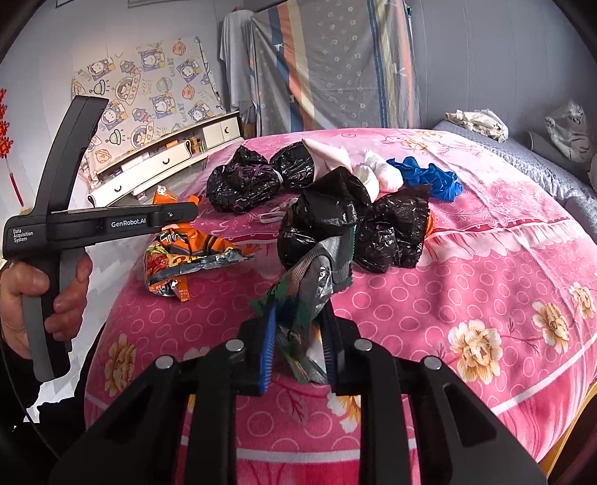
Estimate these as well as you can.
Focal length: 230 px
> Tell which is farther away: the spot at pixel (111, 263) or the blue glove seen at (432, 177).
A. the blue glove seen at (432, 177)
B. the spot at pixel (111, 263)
B
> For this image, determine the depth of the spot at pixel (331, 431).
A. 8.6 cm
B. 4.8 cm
A
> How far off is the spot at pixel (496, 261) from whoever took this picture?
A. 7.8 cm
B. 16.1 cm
B
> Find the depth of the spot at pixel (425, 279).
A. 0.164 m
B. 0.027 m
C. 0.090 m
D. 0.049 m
A
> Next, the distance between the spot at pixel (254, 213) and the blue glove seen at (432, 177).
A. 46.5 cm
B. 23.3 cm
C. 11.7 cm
B
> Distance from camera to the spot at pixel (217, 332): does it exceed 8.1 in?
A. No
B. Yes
A
